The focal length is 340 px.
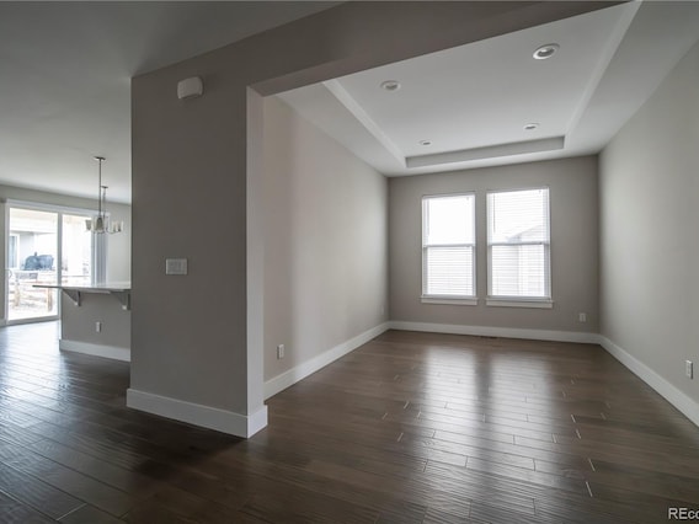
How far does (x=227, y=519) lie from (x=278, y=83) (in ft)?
8.37

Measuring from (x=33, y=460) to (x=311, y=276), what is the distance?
2512 millimetres

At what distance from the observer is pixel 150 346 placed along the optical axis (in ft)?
9.00

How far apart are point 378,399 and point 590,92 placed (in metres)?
3.46

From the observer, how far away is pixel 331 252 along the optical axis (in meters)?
4.26

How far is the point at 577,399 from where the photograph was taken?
2.90 metres

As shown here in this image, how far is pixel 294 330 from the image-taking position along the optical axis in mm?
3497

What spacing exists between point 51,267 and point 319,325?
7033 mm

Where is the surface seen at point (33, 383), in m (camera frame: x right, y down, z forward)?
(-3.15, 1.21, 3.46)

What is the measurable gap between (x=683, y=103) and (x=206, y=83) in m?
3.60

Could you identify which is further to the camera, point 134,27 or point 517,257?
point 517,257

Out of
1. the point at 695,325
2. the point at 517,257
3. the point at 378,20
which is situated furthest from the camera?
the point at 517,257

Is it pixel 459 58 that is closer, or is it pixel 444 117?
pixel 459 58

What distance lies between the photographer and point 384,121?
406 centimetres

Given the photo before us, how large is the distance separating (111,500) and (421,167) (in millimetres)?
5213

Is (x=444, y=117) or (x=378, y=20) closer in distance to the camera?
(x=378, y=20)

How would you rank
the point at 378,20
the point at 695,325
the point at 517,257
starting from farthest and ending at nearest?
1. the point at 517,257
2. the point at 695,325
3. the point at 378,20

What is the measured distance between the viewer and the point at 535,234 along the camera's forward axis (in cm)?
527

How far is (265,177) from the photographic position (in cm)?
308

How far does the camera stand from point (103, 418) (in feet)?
8.68

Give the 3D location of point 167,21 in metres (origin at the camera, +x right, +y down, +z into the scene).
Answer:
(-1.17, -1.55, 2.22)

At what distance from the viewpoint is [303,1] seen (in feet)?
6.71

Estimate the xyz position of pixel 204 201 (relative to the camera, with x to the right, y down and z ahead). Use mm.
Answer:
(-1063, -448, 2530)
